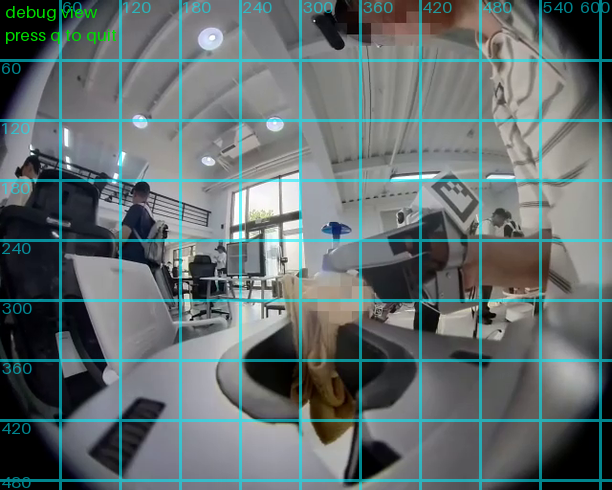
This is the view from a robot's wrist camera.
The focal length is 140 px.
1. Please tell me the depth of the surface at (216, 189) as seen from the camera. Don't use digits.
Five hundred seventy-one centimetres.
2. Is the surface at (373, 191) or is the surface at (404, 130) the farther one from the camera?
The surface at (373, 191).
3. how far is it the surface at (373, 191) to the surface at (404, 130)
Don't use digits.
Two hundred six centimetres.
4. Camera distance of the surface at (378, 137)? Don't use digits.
One hundred seventy-four centimetres.
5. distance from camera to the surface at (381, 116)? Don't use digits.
One hundred thirty-eight centimetres.
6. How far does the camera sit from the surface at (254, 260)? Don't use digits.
One hundred fifty-two centimetres.
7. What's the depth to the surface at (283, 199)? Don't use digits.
Five hundred thirteen centimetres.
